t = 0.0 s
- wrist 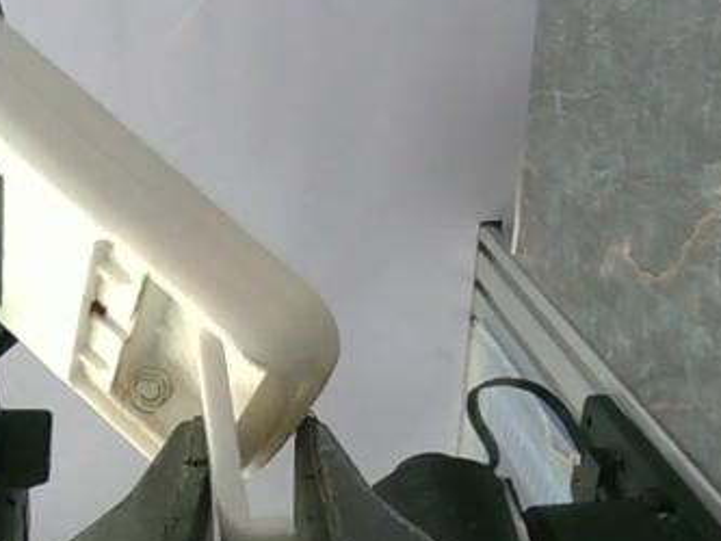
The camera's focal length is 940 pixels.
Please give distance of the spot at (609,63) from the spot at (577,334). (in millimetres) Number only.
148

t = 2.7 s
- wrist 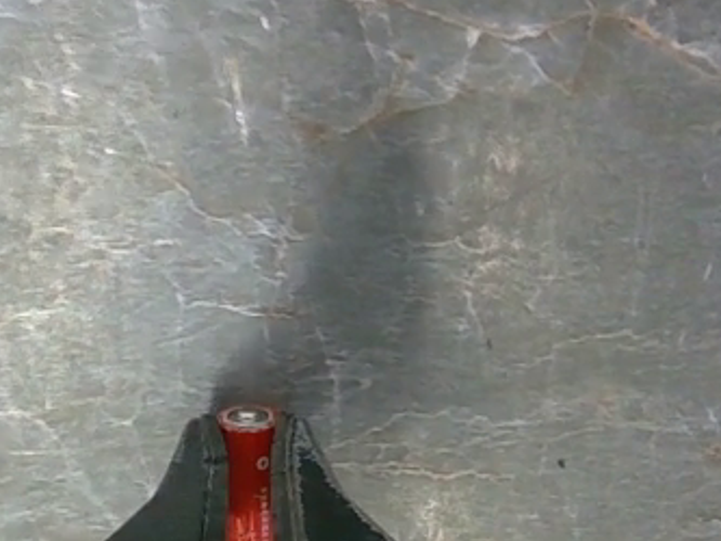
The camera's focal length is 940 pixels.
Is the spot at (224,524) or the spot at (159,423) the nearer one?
spot at (224,524)

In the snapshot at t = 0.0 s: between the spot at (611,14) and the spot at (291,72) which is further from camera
spot at (291,72)

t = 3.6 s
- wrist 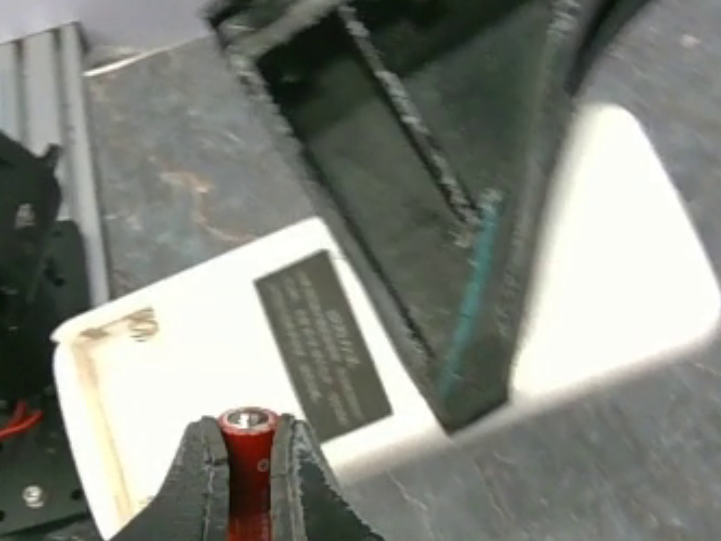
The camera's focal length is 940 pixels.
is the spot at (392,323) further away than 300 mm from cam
nope

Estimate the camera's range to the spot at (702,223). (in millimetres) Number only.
511

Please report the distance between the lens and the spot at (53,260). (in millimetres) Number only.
537

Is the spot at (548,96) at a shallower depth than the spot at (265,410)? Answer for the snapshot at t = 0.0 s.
nope

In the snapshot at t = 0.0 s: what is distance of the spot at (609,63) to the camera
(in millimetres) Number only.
490

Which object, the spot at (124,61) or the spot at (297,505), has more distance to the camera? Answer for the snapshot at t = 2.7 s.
spot at (124,61)

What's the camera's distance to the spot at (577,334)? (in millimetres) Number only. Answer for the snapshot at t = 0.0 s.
539

